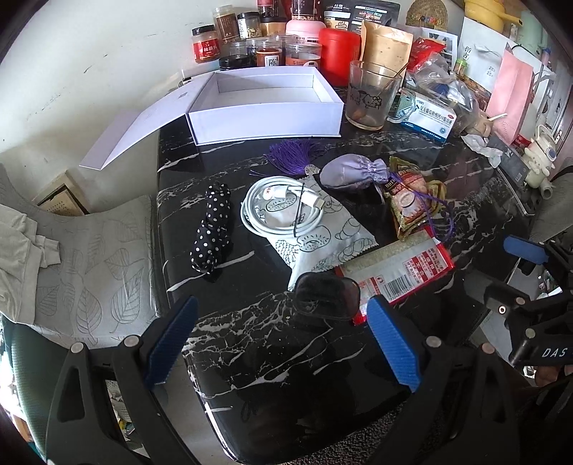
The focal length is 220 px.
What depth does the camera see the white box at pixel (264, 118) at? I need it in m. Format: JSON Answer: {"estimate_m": 0.281}
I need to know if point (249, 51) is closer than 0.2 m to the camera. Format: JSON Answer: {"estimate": false}
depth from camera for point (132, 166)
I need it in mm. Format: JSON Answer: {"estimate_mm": 613}
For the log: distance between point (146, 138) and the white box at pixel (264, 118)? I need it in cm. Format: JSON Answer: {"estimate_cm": 52.6}
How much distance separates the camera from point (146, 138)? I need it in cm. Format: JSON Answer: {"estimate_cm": 56.8}
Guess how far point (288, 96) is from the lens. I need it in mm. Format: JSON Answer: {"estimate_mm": 396}
